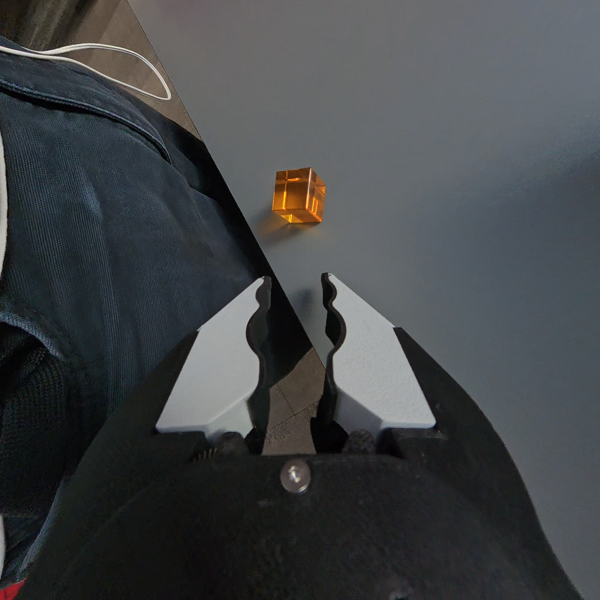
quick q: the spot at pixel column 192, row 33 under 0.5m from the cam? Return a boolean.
true
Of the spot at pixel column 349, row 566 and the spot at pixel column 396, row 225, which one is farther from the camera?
spot at pixel column 396, row 225
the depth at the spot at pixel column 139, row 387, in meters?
0.072
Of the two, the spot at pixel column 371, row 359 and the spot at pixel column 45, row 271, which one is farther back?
spot at pixel column 45, row 271
